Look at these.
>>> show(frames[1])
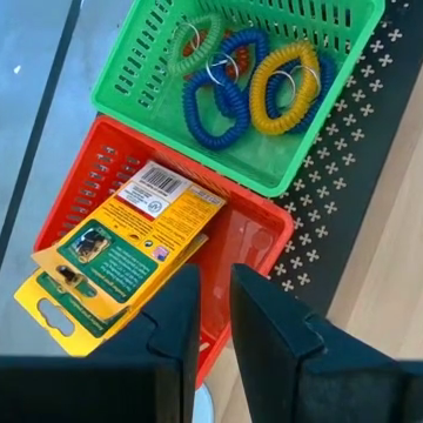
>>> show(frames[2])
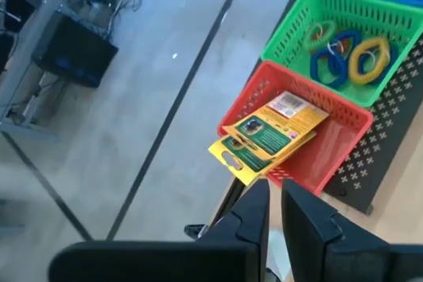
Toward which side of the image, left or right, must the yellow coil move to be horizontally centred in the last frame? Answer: Left.
